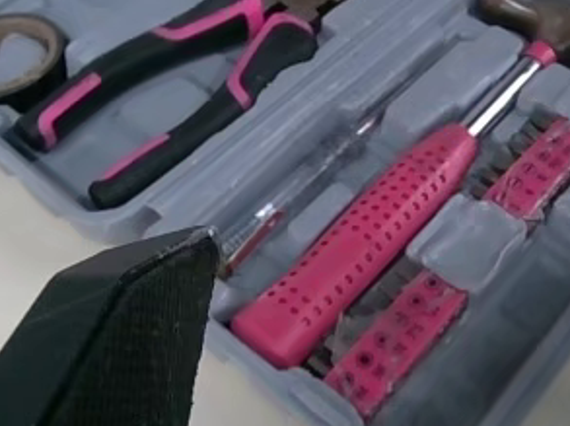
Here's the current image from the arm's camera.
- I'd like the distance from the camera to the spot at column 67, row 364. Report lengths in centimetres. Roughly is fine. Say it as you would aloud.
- seven centimetres
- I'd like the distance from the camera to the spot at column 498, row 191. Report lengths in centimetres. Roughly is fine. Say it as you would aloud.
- twenty-four centimetres
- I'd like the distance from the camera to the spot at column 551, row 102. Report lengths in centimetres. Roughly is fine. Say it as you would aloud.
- twenty-six centimetres
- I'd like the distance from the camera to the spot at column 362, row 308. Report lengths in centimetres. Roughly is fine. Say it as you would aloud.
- twenty-three centimetres
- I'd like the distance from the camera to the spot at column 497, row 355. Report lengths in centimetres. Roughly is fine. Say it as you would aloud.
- twenty-two centimetres
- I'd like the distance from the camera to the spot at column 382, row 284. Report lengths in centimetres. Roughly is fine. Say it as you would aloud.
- twenty-three centimetres
